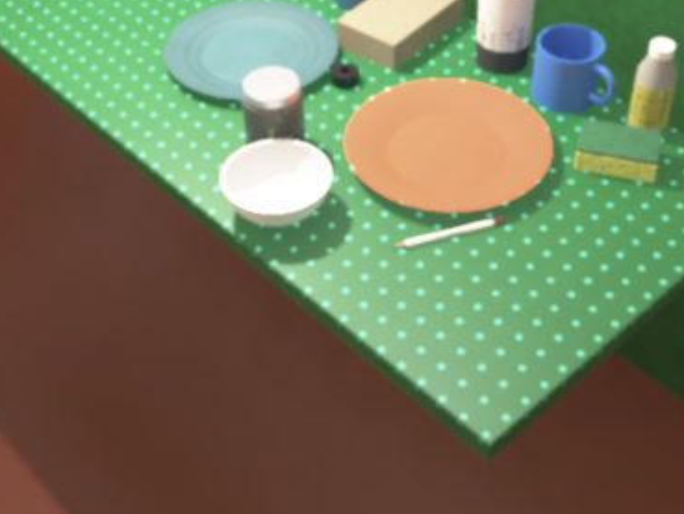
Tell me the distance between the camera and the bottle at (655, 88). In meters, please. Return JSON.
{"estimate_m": 1.39}
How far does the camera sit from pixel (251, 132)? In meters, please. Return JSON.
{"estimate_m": 1.41}
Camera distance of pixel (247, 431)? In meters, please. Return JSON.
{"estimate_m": 2.24}
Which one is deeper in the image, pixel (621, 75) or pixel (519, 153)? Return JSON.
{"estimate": "pixel (621, 75)"}
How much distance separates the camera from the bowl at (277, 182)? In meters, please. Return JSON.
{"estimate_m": 1.40}
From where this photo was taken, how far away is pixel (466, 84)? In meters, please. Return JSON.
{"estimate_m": 1.51}
